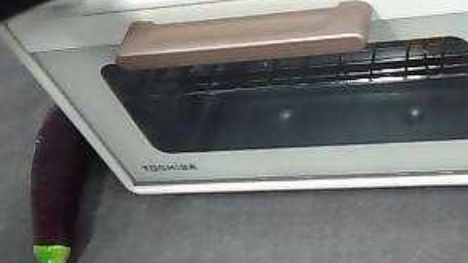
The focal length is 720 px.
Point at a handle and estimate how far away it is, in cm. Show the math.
Position in the image: (334, 29)
Endpoints: (119, 48), (368, 24)
Apparent size = sqrt((368 - 119)**2 + (48 - 24)**2) = 250 px
Real size ~ 13.3 cm
Distance from the camera = focal length * real size / apparent size = 720 * 13.3 / 250 = 38.3 cm
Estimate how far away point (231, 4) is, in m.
0.37
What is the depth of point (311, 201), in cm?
52.8
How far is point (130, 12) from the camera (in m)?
0.39
